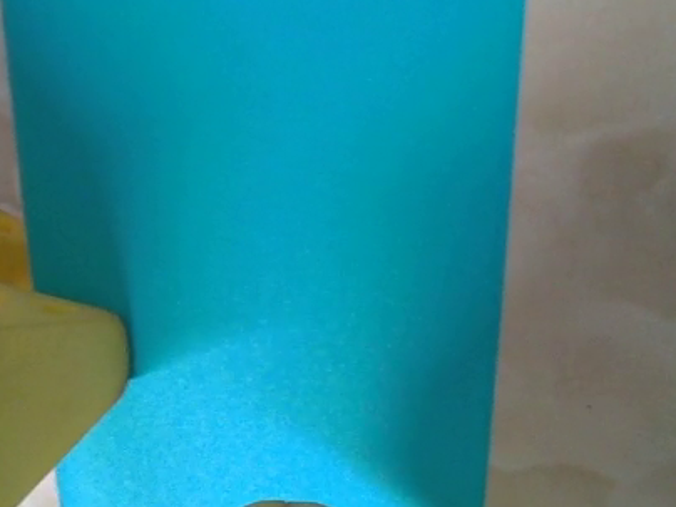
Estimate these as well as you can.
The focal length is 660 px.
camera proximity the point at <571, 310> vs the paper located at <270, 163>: The point at <571, 310>
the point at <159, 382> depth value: 4.7 in
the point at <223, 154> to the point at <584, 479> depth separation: 0.8 in
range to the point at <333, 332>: 4.0 in
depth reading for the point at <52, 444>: 3.9 in
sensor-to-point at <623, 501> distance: 3.1 in
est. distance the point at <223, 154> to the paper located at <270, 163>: 0.3 in
